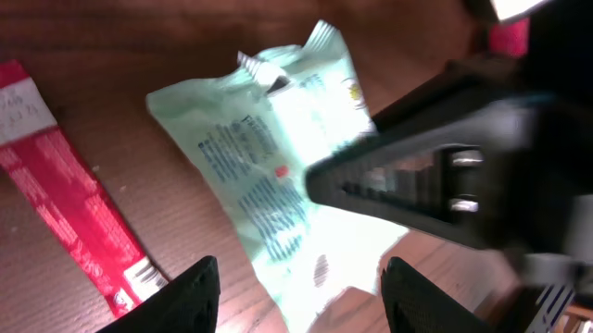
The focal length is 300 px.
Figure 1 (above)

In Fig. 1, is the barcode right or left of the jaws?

left

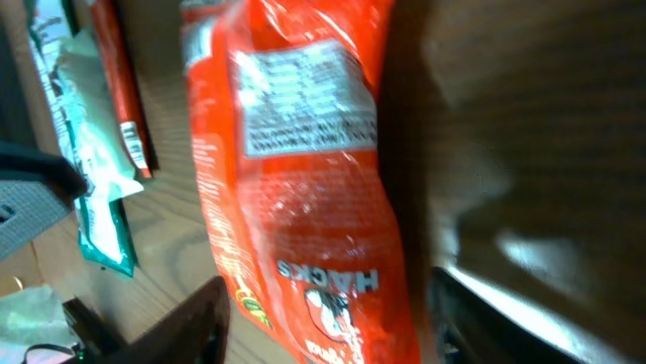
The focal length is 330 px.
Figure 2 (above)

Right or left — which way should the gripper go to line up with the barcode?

left

